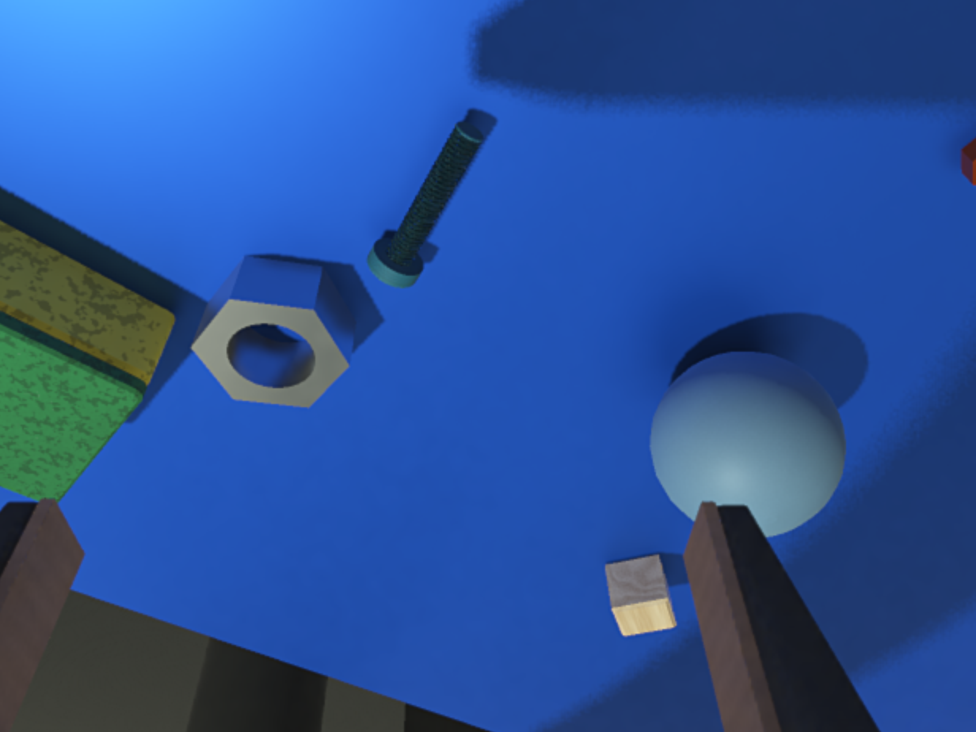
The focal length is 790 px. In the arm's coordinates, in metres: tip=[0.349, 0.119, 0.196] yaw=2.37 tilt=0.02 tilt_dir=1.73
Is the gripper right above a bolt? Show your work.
Bolt: at (433, 194)
Going straight down, the gripper lands at: (420, 94)
Error right in the image: about 0.003 m
Error up in the image: about -0.021 m
Image right, in the arm's axes = (cos(yaw), sin(yaw)) = (cos(2.37), sin(2.37)) = (-0.717, 0.697)
Image up, in the arm's axes = (-sin(yaw), cos(yaw)) = (-0.697, -0.717)
Move = error right * image right + error up * image up = 0.003 * (-0.717, 0.697) + (-0.021) * (-0.697, -0.717) = (0.012, 0.017) m
New position = tip + move = (0.349, 0.119) + (0.012, 0.017) = (0.361, 0.136) m
Distance to move = sqrt(0.012^2 + 0.017^2) = 0.021 m
Lined up (within 0.02 m)? 0.021 >= 0.02, so no
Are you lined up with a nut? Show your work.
Nut: at (263, 357)
Going straight down, the gripper lands at: (420, 94)
Error right in the image: about -0.051 m
Error up in the image: about -0.079 m
Image right, in the arm's axes = (cos(yaw), sin(yaw)) = (cos(2.37), sin(2.37)) = (-0.717, 0.697)
Image up, in the arm's axes = (-sin(yaw), cos(yaw)) = (-0.697, -0.717)
Move = error right * image right + error up * image up = -0.051 * (-0.717, 0.697) + (-0.079) * (-0.697, -0.717) = (0.092, 0.021) m
New position = tip + move = (0.349, 0.119) + (0.092, 0.021) = (0.441, 0.140) m
Distance to move = sqrt(0.092^2 + 0.021^2) = 0.094 m
Lined up (within 0.02 m)? 0.094 >= 0.02, so no
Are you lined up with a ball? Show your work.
Ball: at (750, 439)
Going straight down, the gripper lands at: (420, 94)
Error right in the image: about 0.089 m
Error up in the image: about -0.077 m
Image right, in the arm's axes = (cos(yaw), sin(yaw)) = (cos(2.37), sin(2.37)) = (-0.717, 0.697)
Image up, in the arm's axes = (-sin(yaw), cos(yaw)) = (-0.697, -0.717)
Move = error right * image right + error up * image up = 0.089 * (-0.717, 0.697) + (-0.077) * (-0.697, -0.717) = (-0.010, 0.117) m
New position = tip + move = (0.349, 0.119) + (-0.010, 0.117) = (0.339, 0.236) m
Distance to move = sqrt((-0.010)^2 + 0.117^2) = 0.117 m
Lined up (within 0.02 m)? 0.117 >= 0.02, so no
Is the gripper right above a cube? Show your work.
Cube: at (639, 594)
Going straight down, the gripper lands at: (420, 94)
Error right in the image: about 0.082 m
Error up in the image: about -0.202 m
Image right, in the arm's axes = (cos(yaw), sin(yaw)) = (cos(2.37), sin(2.37)) = (-0.717, 0.697)
Image up, in the arm's axes = (-sin(yaw), cos(yaw)) = (-0.697, -0.717)
Move = error right * image right + error up * image up = 0.082 * (-0.717, 0.697) + (-0.202) * (-0.697, -0.717) = (0.082, 0.202) m
New position = tip + move = (0.349, 0.119) + (0.082, 0.202) = (0.431, 0.321) m
Distance to move = sqrt(0.082^2 + 0.202^2) = 0.218 m
Lined up (within 0.02 m)? 0.218 >= 0.02, so no
